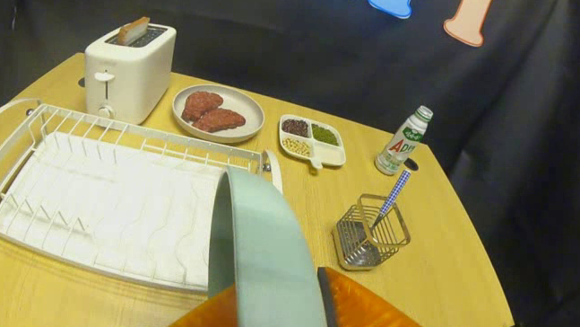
Depth of the spot at (x=341, y=185) from the viewer?
=> 57 centimeters.
Say the depth of the spoon @ (x=395, y=189).
=> 41 centimeters.
What's the depth of the spot at (x=381, y=66) in this frame?
=> 82 centimeters.
Which is farther out, the spot at (x=262, y=57) or the white toaster @ (x=129, y=72)?
=> The spot at (x=262, y=57).
How far back from the lens is the small bottle @ (x=402, y=141)?
=> 60 centimeters.
is the camera less than 30 centimeters away from the spot at (x=281, y=30)
=> No.
Depth to the spot at (x=359, y=83), please.
=> 85 centimeters.
How far is the white toaster @ (x=129, y=72) away from the small bottle @ (x=402, y=141)?
=> 55 centimeters.
